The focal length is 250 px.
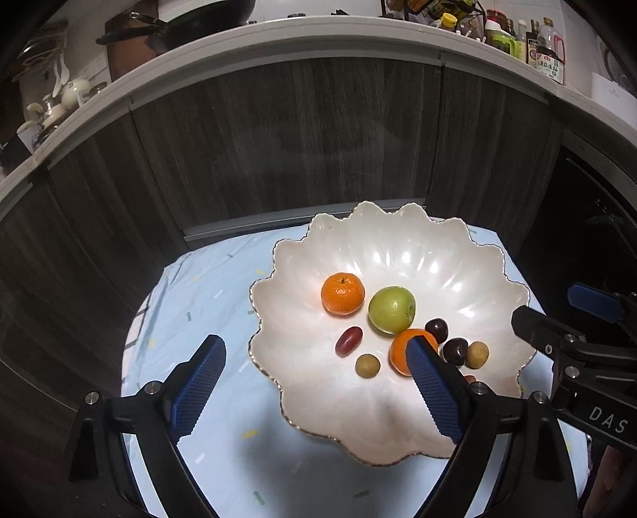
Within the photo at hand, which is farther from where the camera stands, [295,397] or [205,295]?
[205,295]

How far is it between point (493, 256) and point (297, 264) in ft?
0.773

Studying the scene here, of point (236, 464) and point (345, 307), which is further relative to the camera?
point (345, 307)

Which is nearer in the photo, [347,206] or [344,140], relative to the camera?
[344,140]

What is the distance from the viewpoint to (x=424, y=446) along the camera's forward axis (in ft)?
0.447

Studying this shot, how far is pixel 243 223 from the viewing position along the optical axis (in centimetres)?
52.3

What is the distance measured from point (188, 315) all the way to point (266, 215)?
30.0 centimetres

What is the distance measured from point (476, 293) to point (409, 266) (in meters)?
0.095

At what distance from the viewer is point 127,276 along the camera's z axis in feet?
1.992

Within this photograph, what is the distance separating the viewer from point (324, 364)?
0.233m

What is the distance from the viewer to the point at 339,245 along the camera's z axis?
0.301 metres

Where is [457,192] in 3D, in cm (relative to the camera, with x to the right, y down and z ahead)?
(34.9, -19.2, 50.7)

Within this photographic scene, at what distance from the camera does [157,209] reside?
1.541ft

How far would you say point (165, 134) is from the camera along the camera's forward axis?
35.0 centimetres

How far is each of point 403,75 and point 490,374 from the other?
0.471m

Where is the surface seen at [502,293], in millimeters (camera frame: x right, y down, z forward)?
(212, 26, 218)

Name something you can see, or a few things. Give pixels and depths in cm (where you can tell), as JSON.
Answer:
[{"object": "green apple", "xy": [392, 309], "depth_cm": 22.5}, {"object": "cloth-covered table", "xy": [207, 302], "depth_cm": 30.3}, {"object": "pan", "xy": [179, 24]}, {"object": "white scalloped bowl", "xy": [398, 247], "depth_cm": 30.3}]

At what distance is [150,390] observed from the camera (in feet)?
0.209
